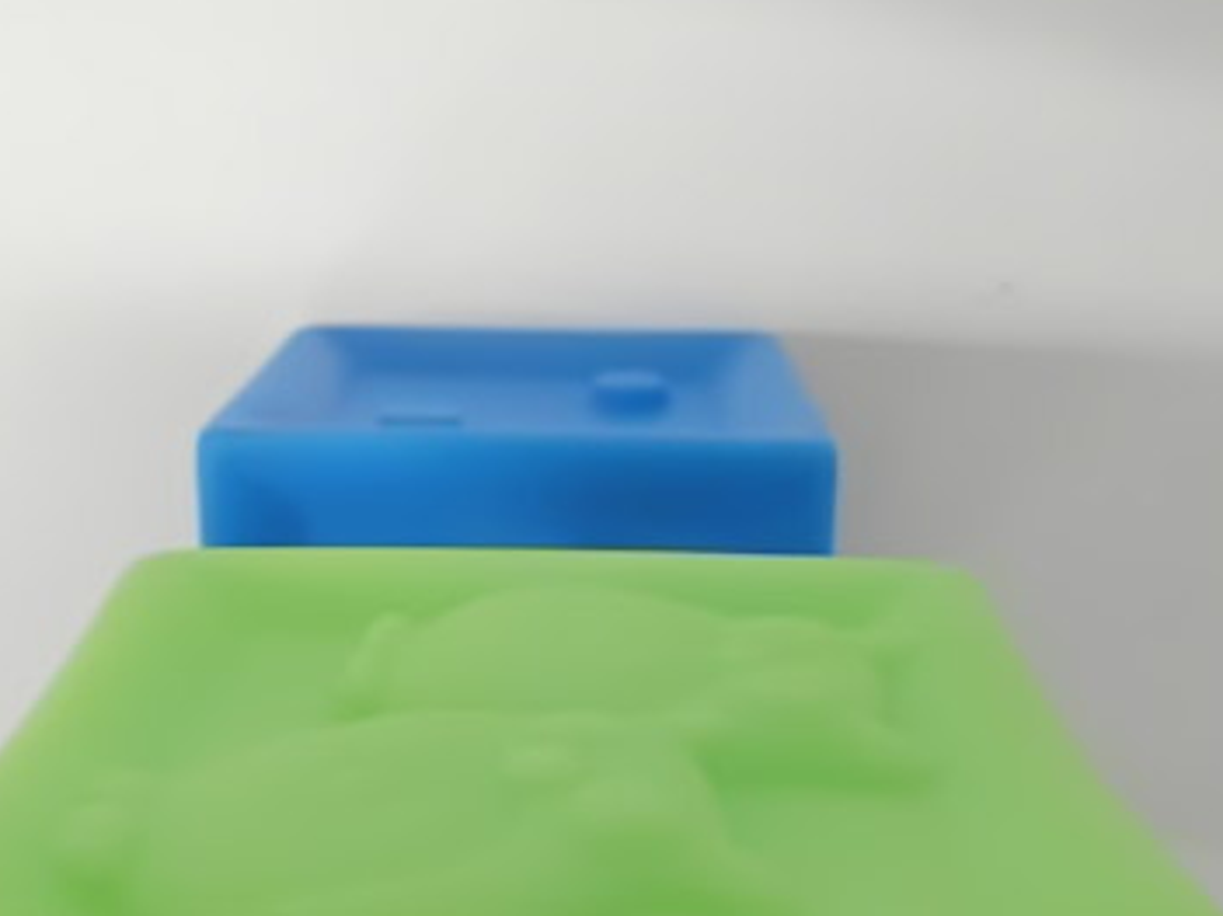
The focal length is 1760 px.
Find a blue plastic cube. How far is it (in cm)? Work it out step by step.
Position in the image: (374, 437)
Opposite edges: (203, 435), (831, 443)
Size in pixels = sqrt((831 - 203)^2 + (443 - 435)^2) = 628 px
True size ≈ 5.3 cm
Depth = focal length * true size / size in pixels = 1760 * 5.3 / 628 = 14.9 cm
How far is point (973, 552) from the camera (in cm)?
20.5
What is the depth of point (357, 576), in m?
0.105
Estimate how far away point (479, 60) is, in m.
0.190
